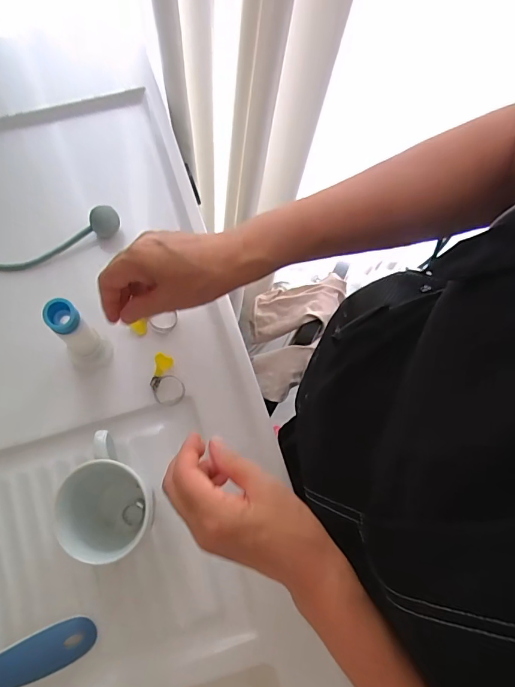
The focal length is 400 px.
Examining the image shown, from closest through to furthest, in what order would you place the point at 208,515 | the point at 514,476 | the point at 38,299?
the point at 514,476 < the point at 208,515 < the point at 38,299

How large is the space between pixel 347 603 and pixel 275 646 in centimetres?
15.9

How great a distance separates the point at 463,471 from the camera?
0.19m

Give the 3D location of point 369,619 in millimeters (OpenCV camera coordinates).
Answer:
(71, 177, 243)

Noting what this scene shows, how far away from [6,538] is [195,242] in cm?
34.6

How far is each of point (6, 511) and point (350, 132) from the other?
3.818ft

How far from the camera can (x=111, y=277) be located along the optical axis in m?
0.35

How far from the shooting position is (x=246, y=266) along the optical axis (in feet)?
1.09

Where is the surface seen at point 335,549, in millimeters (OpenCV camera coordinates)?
(53, 141, 264)

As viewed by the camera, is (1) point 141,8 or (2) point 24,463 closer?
(2) point 24,463

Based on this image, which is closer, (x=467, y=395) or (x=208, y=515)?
(x=467, y=395)

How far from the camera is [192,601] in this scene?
14.23 inches

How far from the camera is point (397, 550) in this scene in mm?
209

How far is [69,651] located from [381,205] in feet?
1.52

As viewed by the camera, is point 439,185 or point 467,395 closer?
point 467,395

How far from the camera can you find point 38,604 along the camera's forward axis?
337mm

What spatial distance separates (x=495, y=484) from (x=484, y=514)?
14 millimetres

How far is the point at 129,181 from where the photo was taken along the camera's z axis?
0.80 m

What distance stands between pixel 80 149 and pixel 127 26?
19.6 cm

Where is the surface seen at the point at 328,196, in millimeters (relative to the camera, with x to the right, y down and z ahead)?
(51, -109, 339)

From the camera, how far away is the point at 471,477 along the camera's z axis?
18.5 cm

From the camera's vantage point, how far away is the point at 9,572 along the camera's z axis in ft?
1.15

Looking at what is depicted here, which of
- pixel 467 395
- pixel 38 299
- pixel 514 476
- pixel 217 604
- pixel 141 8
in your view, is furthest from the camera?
pixel 141 8
